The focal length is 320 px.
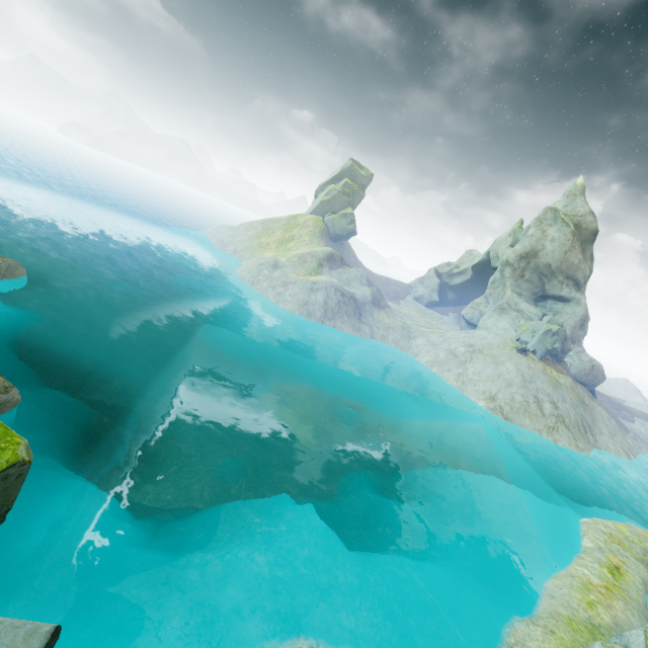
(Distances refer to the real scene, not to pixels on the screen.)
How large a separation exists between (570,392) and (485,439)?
55.2 ft

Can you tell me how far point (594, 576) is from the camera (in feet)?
51.9

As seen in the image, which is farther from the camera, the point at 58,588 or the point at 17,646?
the point at 58,588

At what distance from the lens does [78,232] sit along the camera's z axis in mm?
53438

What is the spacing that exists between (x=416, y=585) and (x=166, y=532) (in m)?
10.1

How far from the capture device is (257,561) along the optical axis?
35.7 ft

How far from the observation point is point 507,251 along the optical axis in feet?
173

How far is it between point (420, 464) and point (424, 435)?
137 inches

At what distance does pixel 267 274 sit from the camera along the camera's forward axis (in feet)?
144

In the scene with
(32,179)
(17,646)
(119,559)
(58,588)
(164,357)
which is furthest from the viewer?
(32,179)

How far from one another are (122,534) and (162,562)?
5.82 feet

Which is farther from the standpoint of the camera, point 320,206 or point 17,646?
point 320,206

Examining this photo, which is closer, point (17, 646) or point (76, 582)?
point (17, 646)

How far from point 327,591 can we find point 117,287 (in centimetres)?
3713

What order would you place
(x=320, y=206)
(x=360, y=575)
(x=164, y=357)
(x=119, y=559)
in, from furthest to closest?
(x=320, y=206), (x=164, y=357), (x=360, y=575), (x=119, y=559)

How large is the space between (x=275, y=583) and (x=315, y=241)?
53344mm

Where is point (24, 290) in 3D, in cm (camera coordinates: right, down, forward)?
(-3347, -379, 3625)

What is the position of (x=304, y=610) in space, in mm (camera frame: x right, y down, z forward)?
(-613, 8876, 10055)

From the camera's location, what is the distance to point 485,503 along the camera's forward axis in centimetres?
2056

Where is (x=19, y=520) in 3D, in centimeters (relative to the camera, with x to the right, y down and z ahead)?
(-930, 602, 991)

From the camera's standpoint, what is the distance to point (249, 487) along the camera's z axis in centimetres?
1886

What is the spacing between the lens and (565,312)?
160ft

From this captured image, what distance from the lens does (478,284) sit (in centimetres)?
6738
